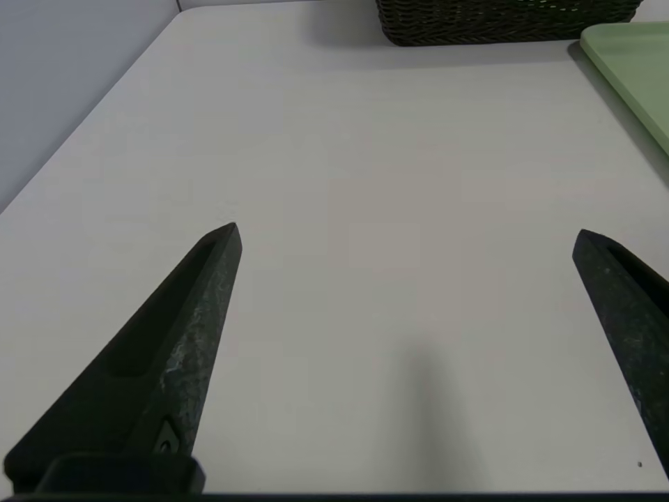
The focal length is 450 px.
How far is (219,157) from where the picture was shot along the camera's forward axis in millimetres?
330

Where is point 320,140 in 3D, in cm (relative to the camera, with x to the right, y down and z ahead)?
(-1.0, -8.1, 33.2)

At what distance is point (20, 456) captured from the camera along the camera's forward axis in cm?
6.4

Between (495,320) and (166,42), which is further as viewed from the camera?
(166,42)

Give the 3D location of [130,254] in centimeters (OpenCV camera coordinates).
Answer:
(-11.5, 0.2, 26.4)

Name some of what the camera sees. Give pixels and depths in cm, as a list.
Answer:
- white bench (372, 181): 28.9 cm

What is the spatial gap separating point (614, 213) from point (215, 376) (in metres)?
0.230

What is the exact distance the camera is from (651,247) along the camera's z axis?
223mm

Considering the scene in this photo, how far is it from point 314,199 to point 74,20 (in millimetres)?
278

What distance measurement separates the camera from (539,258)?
22.8cm

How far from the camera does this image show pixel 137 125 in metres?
0.375

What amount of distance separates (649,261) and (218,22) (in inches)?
20.27

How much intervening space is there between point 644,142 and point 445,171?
141 mm

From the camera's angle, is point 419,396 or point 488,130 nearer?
point 419,396

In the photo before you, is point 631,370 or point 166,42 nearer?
point 631,370

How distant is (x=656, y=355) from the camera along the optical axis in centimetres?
8.0

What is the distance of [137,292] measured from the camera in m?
0.242

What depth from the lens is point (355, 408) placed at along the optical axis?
182 millimetres
